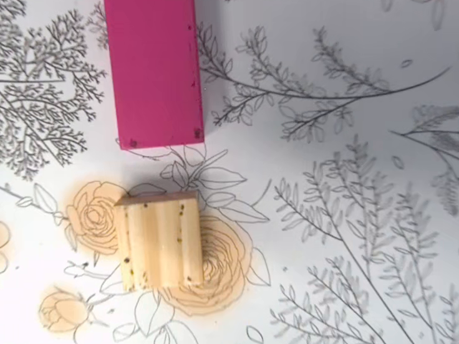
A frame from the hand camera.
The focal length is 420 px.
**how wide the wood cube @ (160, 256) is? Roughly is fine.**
approximately 1 inch

